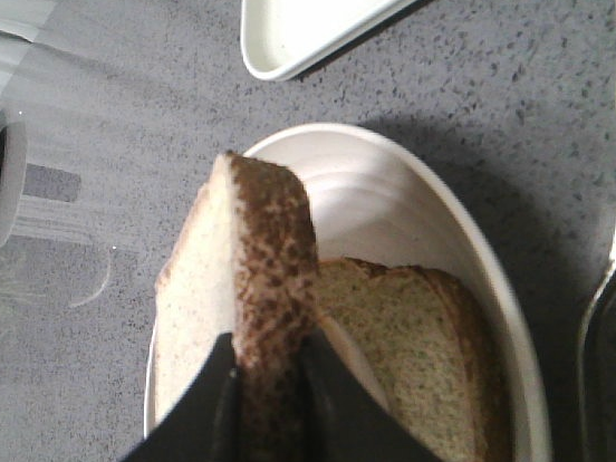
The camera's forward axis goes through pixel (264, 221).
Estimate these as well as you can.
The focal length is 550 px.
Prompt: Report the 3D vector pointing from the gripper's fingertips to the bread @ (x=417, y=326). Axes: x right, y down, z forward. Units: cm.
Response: (3.9, -0.3, 3.5)

